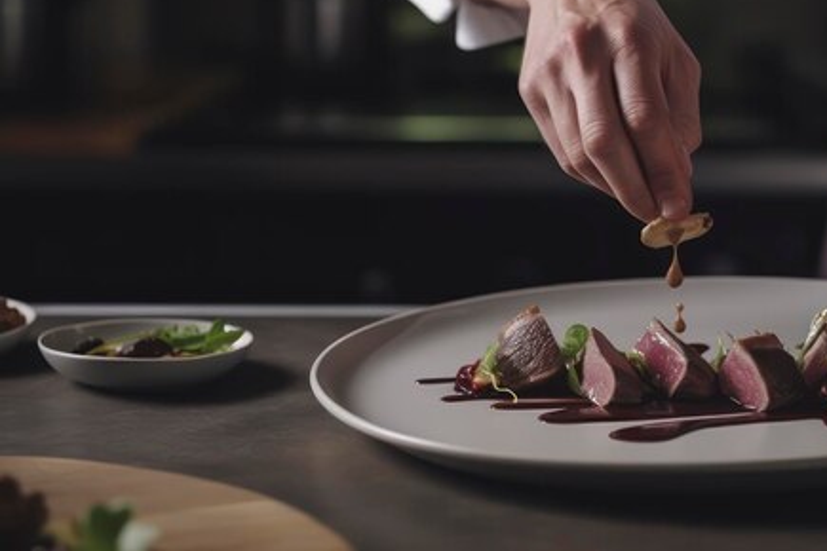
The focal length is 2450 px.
<question>Not the pixel distance, the real one: how far is pixel (605, 295) from the small white bowl near (135, 365)? (Unit: inches)</question>
<answer>11.9 inches</answer>
<question>Not the pixel distance, the real one: how far is the sliced meat near (761, 373) from the plate rim near (721, 470)? (Unit: inches)</question>
<answer>5.4 inches</answer>
<question>Not the pixel distance, the real one: how far is pixel (497, 23) from pixel (664, 232)? (Unit: inches)</question>
<answer>13.8 inches</answer>
